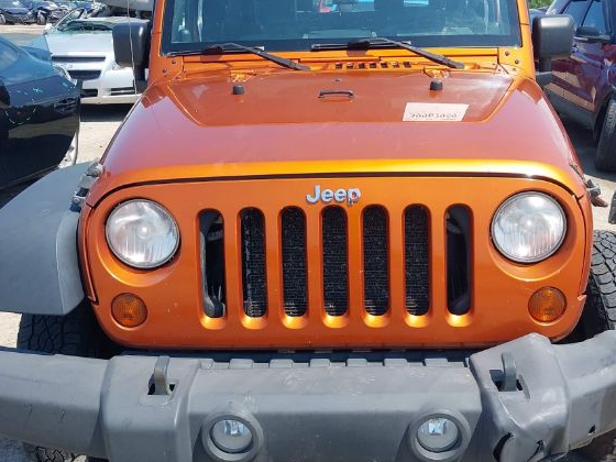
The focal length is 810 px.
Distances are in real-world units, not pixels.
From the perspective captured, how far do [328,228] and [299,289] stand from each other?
8.3 inches

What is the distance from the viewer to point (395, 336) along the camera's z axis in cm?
240

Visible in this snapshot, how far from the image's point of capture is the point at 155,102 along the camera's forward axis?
3092 millimetres

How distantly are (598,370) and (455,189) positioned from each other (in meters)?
0.64

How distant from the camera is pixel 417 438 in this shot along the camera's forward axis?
216 cm

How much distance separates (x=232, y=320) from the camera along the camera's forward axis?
2393 millimetres

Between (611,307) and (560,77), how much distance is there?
23.3 ft

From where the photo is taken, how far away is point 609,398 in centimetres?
227

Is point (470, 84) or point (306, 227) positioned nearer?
point (306, 227)

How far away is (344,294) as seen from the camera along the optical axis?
2.43 m

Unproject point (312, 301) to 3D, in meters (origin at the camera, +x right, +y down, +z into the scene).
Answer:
(0.01, 0.21, 2.37)

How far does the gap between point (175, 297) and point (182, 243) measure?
0.16m

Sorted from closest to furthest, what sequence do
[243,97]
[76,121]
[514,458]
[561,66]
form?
[514,458] → [243,97] → [76,121] → [561,66]

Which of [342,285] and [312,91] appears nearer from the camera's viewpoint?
[342,285]

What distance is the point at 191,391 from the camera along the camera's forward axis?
7.29ft

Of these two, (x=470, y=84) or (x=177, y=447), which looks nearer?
(x=177, y=447)

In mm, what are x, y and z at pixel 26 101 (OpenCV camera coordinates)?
(-2163, -996, 6289)

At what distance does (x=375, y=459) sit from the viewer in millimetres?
2192

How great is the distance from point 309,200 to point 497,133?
649 mm

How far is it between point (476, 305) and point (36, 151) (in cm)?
495

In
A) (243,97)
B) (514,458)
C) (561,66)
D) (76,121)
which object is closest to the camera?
(514,458)

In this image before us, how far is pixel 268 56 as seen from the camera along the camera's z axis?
338 centimetres

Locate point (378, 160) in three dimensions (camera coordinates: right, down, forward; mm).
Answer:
(201, -201, 2293)
